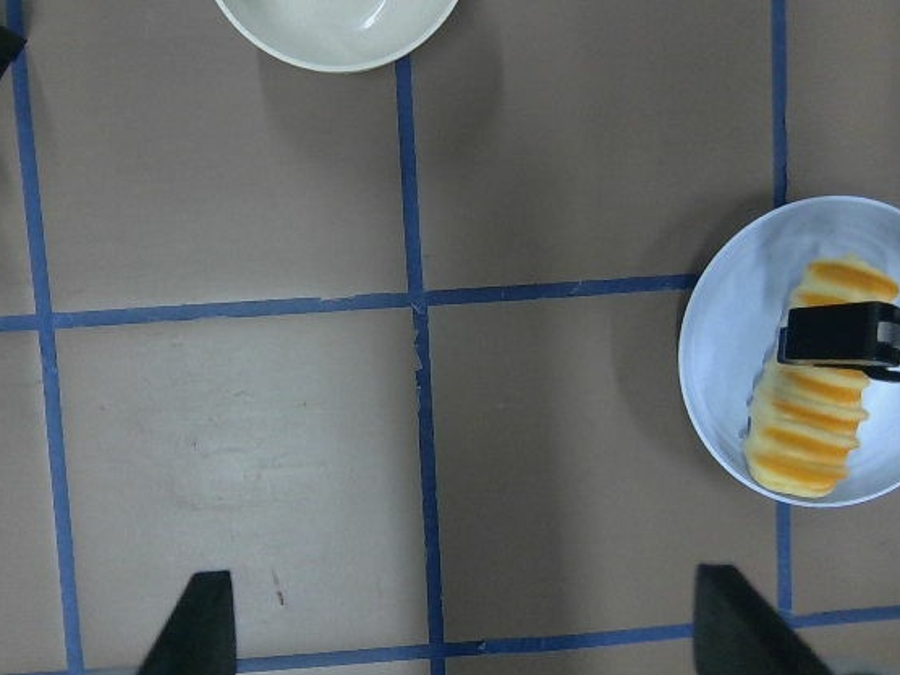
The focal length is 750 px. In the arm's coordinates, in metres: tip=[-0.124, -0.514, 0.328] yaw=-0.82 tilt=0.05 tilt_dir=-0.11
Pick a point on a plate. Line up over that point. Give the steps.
Plate: at (719, 335)
Going straight down, the gripper lands at: (400, 365)
Gap right in the image ≈ 0.210 m
Gap up in the image ≈ 0.016 m
Image right, in the arm's axes = (cos(yaw), sin(yaw)) = (cos(-0.82), sin(-0.82)) = (0.682, -0.731)
Image up, in the arm's axes = (-sin(yaw), cos(yaw)) = (0.731, 0.682)
Move = gap right · image right + gap up · image up = 0.210 · (0.682, -0.731) + 0.016 · (0.731, 0.682) = (0.155, -0.143) m
Goal = tip + move = (-0.124, -0.514) + (0.155, -0.143) = (0.031, -0.657) m
Length of the move = √(0.155² + (-0.143)²) = 0.211 m
Lined up to begin with (within 0.02 m)? 0.211 ≥ 0.02, so no
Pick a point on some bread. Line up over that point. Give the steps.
Bread: at (818, 416)
Going straight down, the gripper lands at: (400, 365)
Gap right in the image ≈ 0.253 m
Gap up in the image ≈ -0.031 m
Image right, in the arm's axes = (cos(yaw), sin(yaw)) = (cos(-0.82), sin(-0.82)) = (0.682, -0.731)
Image up, in the arm's axes = (-sin(yaw), cos(yaw)) = (0.731, 0.682)
Move = gap right · image right + gap up · image up = 0.253 · (0.682, -0.731) + (-0.031) · (0.731, 0.682) = (0.150, -0.206) m
Goal = tip + move = (-0.124, -0.514) + (0.150, -0.206) = (0.026, -0.720) m
Length of the move = √(0.150² + (-0.206)²) = 0.255 m
Lined up to begin with (within 0.02 m)? 0.255 ≥ 0.02, so no
